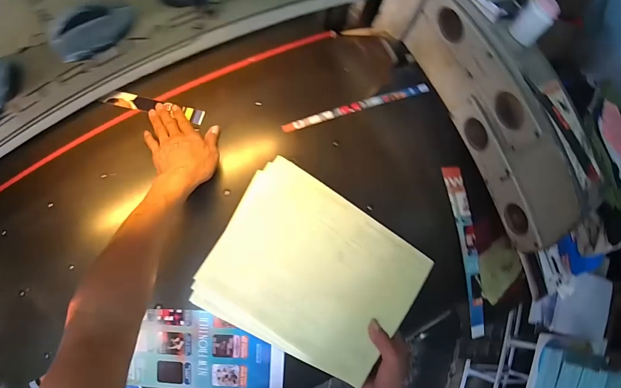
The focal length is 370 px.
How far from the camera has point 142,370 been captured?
47.8 centimetres

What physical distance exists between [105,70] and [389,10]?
46.6cm

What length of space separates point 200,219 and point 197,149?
15.0cm

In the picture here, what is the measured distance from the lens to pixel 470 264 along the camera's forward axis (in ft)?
1.97

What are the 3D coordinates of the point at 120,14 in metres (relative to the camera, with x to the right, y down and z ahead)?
(-0.091, -0.097, 0.154)

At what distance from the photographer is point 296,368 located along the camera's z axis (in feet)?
1.72

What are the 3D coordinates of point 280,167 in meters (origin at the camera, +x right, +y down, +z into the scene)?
(-0.043, -0.039, 0.532)

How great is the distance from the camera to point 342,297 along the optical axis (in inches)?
19.37

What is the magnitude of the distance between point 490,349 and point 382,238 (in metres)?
1.35

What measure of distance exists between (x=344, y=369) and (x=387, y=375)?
0.208 feet

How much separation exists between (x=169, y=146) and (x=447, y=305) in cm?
130.4

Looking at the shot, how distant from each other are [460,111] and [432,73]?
0.255ft

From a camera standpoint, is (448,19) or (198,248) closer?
(448,19)

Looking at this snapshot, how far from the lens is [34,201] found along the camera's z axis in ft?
1.67

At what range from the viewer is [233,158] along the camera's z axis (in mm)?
599

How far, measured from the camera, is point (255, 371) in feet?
1.68

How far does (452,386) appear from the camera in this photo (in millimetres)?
1426

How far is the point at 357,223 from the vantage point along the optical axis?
1.718 feet

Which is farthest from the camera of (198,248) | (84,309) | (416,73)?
(416,73)

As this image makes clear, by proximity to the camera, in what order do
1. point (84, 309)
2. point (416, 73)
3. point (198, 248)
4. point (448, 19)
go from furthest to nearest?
point (416, 73)
point (198, 248)
point (448, 19)
point (84, 309)

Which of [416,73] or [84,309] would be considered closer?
[84,309]

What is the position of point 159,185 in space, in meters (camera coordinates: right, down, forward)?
(-0.195, -0.013, 0.448)
